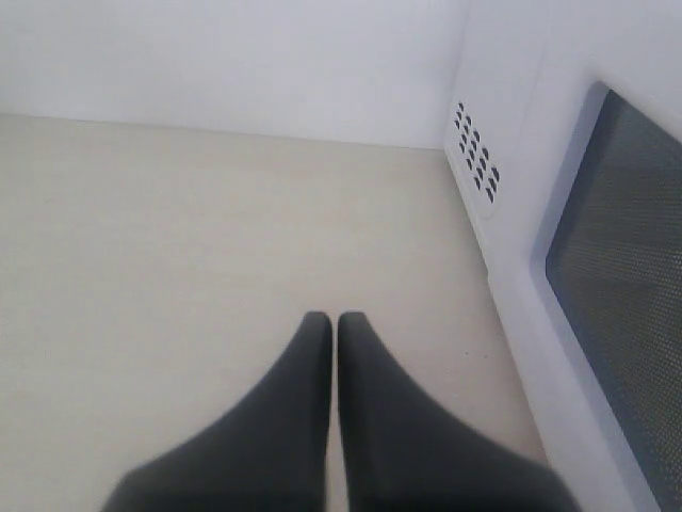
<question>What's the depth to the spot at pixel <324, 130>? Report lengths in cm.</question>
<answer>66.7 cm</answer>
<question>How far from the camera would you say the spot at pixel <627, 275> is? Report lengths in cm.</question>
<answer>25.1 cm</answer>
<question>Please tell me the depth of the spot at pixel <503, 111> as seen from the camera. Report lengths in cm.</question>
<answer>43.7 cm</answer>
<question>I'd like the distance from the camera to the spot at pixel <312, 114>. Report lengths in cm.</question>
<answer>65.4 cm</answer>
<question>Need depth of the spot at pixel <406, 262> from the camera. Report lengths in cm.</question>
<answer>46.9 cm</answer>
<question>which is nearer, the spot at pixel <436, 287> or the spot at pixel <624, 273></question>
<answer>the spot at pixel <624, 273></answer>
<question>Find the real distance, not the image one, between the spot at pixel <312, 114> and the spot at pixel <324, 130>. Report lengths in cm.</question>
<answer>2.6 cm</answer>
